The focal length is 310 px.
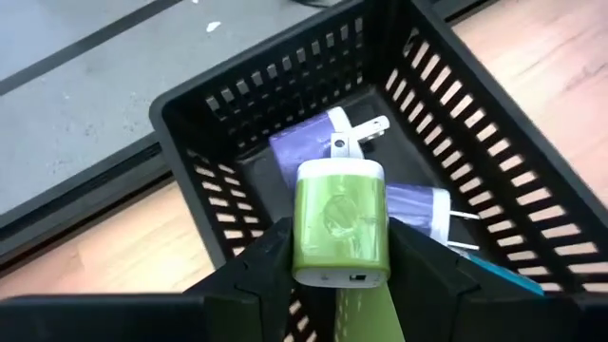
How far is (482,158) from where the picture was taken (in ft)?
0.386

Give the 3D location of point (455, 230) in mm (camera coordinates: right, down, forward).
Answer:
(67, 25, 137)

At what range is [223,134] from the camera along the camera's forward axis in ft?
0.444

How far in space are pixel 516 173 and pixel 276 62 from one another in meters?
0.095

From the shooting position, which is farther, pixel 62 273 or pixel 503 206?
pixel 62 273

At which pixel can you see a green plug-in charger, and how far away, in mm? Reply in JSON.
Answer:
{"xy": [339, 223], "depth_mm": 82}

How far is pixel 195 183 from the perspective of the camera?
0.100 m

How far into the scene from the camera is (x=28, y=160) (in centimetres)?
16.4

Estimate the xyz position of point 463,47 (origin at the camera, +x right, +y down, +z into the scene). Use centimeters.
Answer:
(5.5, -4.5, 10.7)

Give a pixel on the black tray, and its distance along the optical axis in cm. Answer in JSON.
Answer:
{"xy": [284, 104], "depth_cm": 13.8}

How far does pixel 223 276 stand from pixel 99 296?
0.031 meters

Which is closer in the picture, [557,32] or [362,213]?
[362,213]

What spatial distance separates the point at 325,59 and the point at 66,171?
0.145m

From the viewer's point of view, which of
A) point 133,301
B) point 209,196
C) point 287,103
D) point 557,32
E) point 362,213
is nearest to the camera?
point 133,301

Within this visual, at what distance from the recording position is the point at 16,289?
14.9cm

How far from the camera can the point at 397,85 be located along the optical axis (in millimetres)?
147

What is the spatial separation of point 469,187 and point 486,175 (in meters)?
0.019

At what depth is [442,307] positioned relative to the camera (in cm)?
6.5

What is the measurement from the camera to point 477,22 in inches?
6.50
